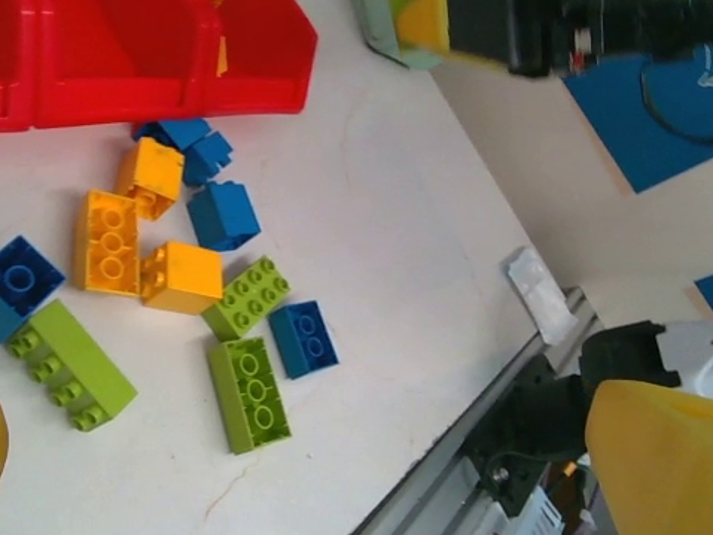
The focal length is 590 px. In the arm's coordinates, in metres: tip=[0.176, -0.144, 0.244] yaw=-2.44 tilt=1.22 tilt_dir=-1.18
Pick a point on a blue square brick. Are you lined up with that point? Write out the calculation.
Blue square brick: pixel (219, 210)
Spot straight below the gripper: left of the image
Error right in the image ≈ 0.100 m
Error up in the image ≈ 0.204 m
Image right, in the arm's axes = (cos(yaw), sin(yaw)) = (cos(-2.44), sin(-2.44)) = (-0.764, -0.645)
Image up, in the arm's axes = (-sin(yaw), cos(yaw)) = (0.645, -0.764)
Move = error right × image right + error up × image up = 0.100 × (-0.764, -0.645) + 0.204 × (0.645, -0.764) = (0.055, -0.220) m
New position = tip + move = (0.176, -0.144) + (0.055, -0.220) = (0.231, -0.364) m
Distance to move = √(0.055² + (-0.220)²) = 0.227 m
Lined up (within 0.02 m)? 0.227 ≥ 0.02, so no
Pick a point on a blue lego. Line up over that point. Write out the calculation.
Blue lego: pixel (2, 294)
Spot straight below the gripper: left of the image
Error right in the image ≈ -0.014 m, ignoring height (the point only appears right of the landing spot because of the viewpoint)
Error up in the image ≈ 0.103 m
Image right, in the arm's axes = (cos(yaw), sin(yaw)) = (cos(-2.44), sin(-2.44)) = (-0.764, -0.645)
Image up, in the arm's axes = (-sin(yaw), cos(yaw)) = (0.645, -0.764)
Move = error right × image right + error up × image up = -0.014 × (-0.764, -0.645) + 0.103 × (0.645, -0.764) = (0.077, -0.070) m
New position = tip + move = (0.176, -0.144) + (0.077, -0.070) = (0.253, -0.214) m
Distance to move = √(0.077² + (-0.070)²) = 0.104 m
Lined up before the move (within 0.02 m)? 0.104 ≥ 0.02, so no
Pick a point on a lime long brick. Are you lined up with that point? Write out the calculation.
Lime long brick: pixel (84, 382)
Spot straight below the gripper: left of the image
Error right in the image ≈ 0.034 m
Error up in the image ≈ 0.072 m
Image right, in the arm's axes = (cos(yaw), sin(yaw)) = (cos(-2.44), sin(-2.44)) = (-0.764, -0.645)
Image up, in the arm's axes = (-sin(yaw), cos(yaw)) = (0.645, -0.764)
Move = error right × image right + error up × image up = 0.034 × (-0.764, -0.645) + 0.072 × (0.645, -0.764) = (0.020, -0.077) m
New position = tip + move = (0.176, -0.144) + (0.020, -0.077) = (0.196, -0.221) m
Distance to move = √(0.020² + (-0.077)²) = 0.080 m
Lined up (within 0.02 m)? 0.080 ≥ 0.02, so no
